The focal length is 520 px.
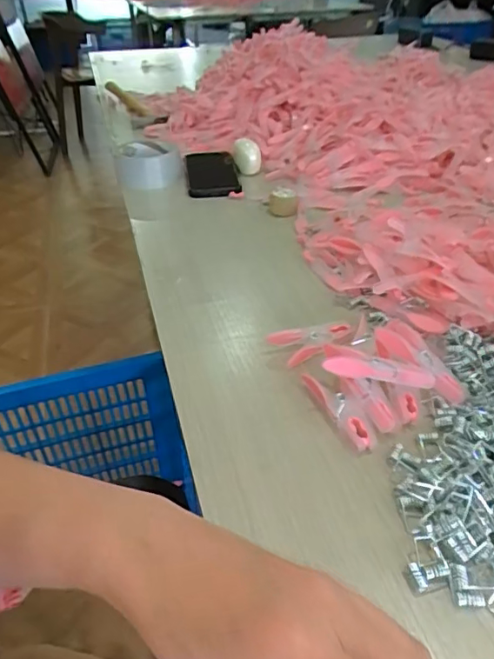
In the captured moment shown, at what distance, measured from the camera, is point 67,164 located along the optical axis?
204.9 cm

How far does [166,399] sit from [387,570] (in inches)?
30.31

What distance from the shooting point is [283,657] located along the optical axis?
6.76 inches

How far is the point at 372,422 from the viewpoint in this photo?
36.5 centimetres

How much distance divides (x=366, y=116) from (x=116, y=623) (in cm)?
79.1

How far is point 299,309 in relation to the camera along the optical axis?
494 millimetres

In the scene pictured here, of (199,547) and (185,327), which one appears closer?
(199,547)

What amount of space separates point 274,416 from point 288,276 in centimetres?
20.6

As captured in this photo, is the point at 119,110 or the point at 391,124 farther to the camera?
the point at 119,110

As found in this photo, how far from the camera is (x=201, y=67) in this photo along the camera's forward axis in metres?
1.330

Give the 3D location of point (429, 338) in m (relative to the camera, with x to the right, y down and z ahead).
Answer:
(0.155, 0.008, 0.440)

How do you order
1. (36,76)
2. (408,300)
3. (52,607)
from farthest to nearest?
(36,76), (408,300), (52,607)

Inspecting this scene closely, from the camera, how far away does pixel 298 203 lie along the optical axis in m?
0.665

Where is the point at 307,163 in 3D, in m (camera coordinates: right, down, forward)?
(0.092, -0.252, 0.784)

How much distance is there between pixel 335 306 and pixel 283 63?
0.713 meters

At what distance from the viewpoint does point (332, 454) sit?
13.98 inches

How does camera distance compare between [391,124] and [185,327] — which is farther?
[391,124]

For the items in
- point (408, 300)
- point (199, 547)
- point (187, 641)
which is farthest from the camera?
point (408, 300)

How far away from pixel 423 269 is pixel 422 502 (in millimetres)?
241

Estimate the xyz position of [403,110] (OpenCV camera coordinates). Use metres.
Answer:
(0.261, -0.364, 0.860)

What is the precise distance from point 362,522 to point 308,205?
1.503 ft

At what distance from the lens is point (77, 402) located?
0.937 metres

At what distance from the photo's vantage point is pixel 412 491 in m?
0.321
